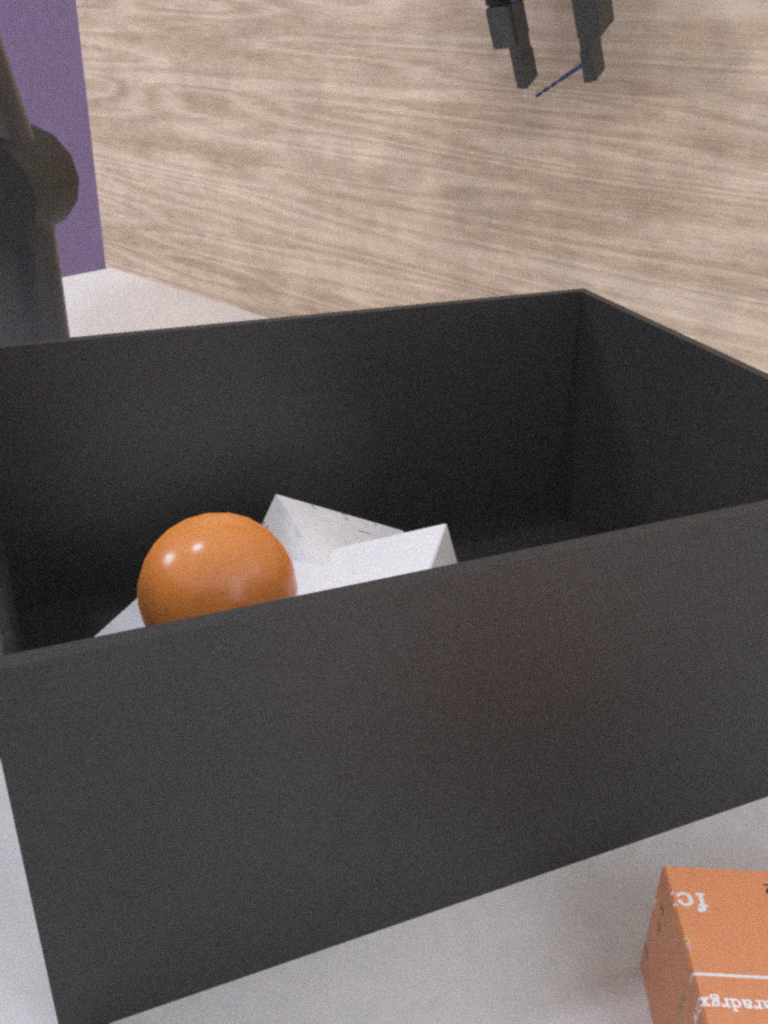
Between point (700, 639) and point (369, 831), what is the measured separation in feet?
0.511

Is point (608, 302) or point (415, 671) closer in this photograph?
point (415, 671)

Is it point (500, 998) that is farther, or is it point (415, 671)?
point (500, 998)

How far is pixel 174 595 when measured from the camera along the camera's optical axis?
0.390 metres

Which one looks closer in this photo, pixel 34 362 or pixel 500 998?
pixel 500 998

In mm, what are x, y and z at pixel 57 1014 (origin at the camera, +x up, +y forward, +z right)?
(-183, 348, -119)

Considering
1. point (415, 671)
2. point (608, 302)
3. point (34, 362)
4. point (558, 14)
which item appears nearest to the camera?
point (415, 671)

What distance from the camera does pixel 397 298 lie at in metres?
0.998

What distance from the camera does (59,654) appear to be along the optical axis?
282 mm

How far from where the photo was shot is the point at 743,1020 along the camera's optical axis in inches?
12.05

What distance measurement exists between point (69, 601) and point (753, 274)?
561 mm

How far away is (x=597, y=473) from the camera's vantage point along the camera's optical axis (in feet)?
2.188

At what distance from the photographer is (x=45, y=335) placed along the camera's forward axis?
2.840ft

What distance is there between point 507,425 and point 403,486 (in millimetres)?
86

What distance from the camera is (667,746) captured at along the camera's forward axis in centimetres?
42.1

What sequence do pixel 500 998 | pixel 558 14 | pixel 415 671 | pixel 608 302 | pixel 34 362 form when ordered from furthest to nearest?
pixel 558 14 → pixel 608 302 → pixel 34 362 → pixel 500 998 → pixel 415 671

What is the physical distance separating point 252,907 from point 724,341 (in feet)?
1.980

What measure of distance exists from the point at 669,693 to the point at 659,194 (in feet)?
1.667

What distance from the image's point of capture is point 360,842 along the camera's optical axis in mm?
370

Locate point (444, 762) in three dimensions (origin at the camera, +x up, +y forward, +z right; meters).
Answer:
(-0.096, 0.368, 0.023)

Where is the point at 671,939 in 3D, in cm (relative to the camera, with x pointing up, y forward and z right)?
(-15.4, 34.6, 10.4)

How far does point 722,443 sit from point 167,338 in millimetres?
324

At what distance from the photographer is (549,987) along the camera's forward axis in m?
0.378
